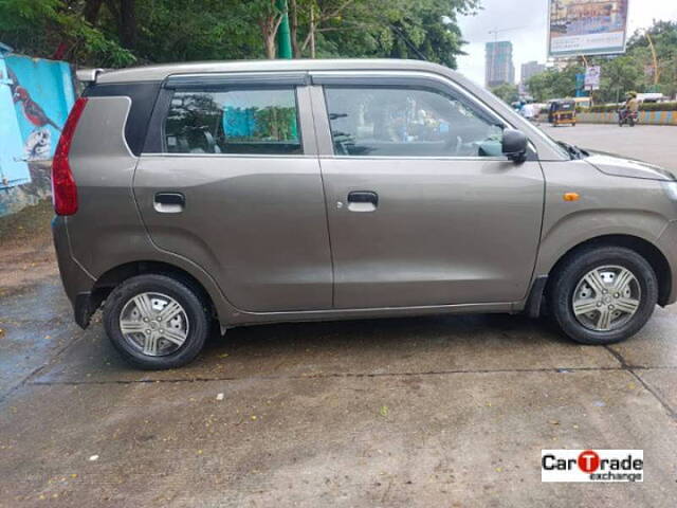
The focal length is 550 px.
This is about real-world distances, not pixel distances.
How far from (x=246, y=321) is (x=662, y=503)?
8.06ft

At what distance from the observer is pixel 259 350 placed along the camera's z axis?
399 centimetres

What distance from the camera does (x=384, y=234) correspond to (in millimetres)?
3502

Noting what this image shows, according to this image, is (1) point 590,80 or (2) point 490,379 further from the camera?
(1) point 590,80

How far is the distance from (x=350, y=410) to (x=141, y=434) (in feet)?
3.79

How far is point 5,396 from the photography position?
3.51 metres

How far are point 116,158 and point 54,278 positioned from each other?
3107 millimetres

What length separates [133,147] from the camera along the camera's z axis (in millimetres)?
3434

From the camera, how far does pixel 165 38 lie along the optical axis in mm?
12414

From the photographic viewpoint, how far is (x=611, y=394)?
322cm

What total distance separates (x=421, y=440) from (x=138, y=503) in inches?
54.6

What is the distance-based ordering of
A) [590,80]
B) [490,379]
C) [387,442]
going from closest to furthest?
[387,442]
[490,379]
[590,80]

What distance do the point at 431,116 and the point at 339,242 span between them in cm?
102

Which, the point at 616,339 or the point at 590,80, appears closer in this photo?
the point at 616,339

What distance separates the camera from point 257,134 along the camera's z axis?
139 inches

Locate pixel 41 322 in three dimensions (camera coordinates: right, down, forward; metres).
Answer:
(-2.54, 0.58, 4.73)

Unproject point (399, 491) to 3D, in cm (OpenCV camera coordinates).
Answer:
(27, 107, 250)

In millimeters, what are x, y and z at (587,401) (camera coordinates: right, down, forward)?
(1418, 840, 3154)

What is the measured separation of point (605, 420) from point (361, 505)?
4.78 feet

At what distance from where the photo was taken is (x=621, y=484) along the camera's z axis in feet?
8.25

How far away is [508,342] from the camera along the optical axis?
3.98 meters

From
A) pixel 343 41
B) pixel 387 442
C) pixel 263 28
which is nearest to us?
pixel 387 442
